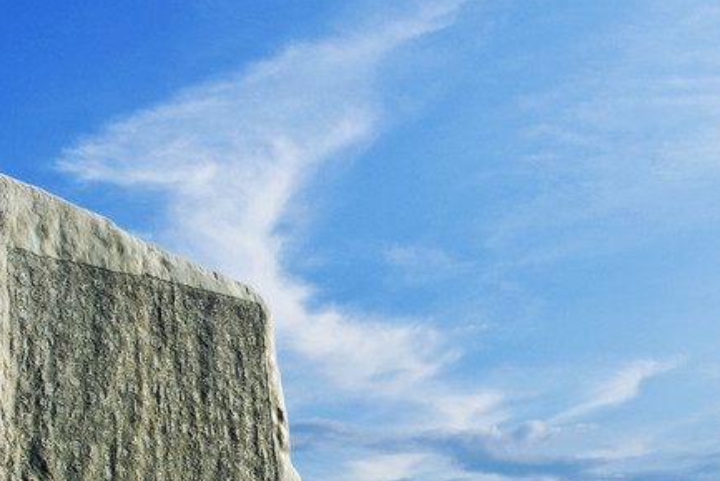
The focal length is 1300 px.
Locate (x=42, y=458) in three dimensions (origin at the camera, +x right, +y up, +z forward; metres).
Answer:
(-2.15, -1.47, 8.70)

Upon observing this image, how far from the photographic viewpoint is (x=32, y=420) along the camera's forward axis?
8742 mm

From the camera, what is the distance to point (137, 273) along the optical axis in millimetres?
9781

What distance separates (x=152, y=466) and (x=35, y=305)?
1.42 meters

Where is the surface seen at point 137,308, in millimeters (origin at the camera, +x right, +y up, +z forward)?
(-1663, -513, 9689)

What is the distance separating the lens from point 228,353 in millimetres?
10151

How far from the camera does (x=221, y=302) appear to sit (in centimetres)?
1026

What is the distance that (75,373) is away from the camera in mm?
9114

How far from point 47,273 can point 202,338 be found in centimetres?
137

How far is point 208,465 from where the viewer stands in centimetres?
968

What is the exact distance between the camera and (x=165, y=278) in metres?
9.94

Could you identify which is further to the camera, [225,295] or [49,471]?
[225,295]

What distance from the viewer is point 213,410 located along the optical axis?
987 centimetres

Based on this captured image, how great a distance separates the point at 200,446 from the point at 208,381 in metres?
0.53

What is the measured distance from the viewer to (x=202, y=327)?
1005cm

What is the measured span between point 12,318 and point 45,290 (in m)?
0.37

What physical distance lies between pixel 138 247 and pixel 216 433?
154cm

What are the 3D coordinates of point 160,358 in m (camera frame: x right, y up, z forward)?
(-1.49, -0.89, 9.68)

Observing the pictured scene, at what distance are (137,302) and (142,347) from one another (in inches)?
13.7
